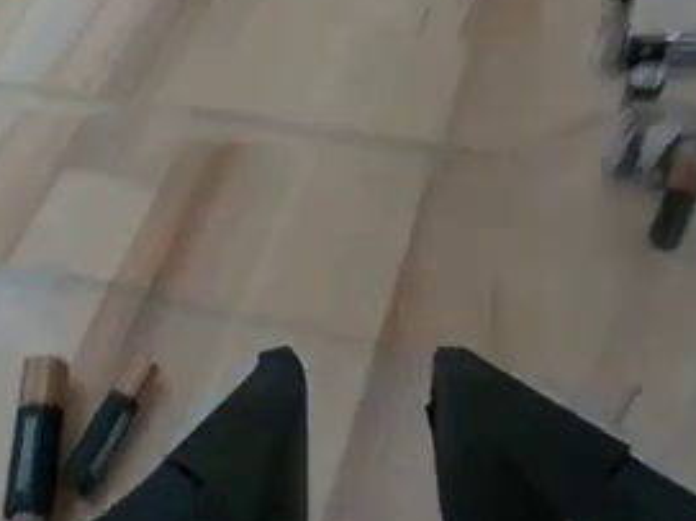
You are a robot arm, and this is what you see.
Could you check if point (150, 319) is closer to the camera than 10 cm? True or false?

false

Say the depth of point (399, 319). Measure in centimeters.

Close to 26.1 cm.

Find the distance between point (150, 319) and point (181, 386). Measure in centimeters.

Just about 2.7 cm.

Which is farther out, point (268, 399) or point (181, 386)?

point (181, 386)

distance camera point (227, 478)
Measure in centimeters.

About 7.0 cm from the camera.

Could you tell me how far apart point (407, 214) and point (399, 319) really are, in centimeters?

roughly 4.0 cm

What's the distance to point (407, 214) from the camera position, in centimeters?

Its depth is about 28.2 cm.

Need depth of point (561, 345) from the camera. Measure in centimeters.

Approximately 25.2 cm.

